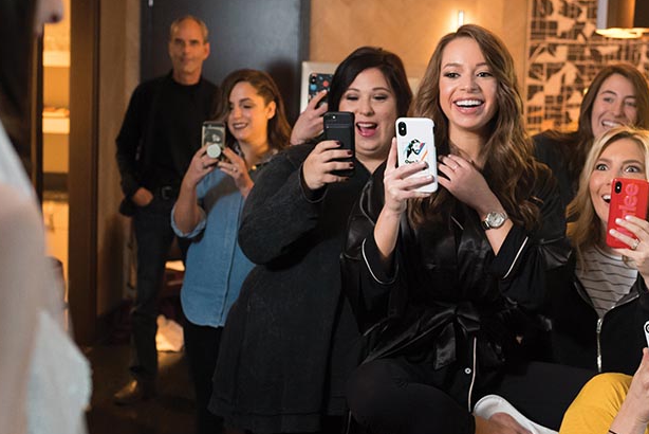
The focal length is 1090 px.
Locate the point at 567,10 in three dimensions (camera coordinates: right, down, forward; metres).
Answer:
(1.48, -1.26, 6.64)

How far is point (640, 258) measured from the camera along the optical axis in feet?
8.95

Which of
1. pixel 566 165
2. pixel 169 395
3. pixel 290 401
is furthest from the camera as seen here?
pixel 169 395

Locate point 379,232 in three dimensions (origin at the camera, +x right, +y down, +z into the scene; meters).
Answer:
(0.13, 0.04, 2.64)

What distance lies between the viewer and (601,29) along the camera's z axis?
4.51m

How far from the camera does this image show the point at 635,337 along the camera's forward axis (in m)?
2.69

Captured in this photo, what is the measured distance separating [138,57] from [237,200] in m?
3.51

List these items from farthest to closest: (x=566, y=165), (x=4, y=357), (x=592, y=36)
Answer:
(x=592, y=36) → (x=566, y=165) → (x=4, y=357)

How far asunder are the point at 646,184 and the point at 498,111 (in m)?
0.42

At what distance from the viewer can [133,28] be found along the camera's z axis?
22.4 ft

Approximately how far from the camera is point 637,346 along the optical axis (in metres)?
2.69

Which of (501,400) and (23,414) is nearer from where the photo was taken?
(23,414)

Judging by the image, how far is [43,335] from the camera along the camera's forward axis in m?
0.83

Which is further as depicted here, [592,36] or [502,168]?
[592,36]

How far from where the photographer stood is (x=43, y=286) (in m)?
0.77

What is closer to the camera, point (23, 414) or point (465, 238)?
point (23, 414)

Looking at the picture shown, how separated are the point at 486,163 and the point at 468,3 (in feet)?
13.5

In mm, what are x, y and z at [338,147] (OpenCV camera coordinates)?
(36, -172, 2709)

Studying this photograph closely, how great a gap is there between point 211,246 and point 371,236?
0.94m

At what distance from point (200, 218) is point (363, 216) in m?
0.94

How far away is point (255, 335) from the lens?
2762 millimetres

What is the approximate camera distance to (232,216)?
350 centimetres

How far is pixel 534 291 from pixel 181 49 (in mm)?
3070
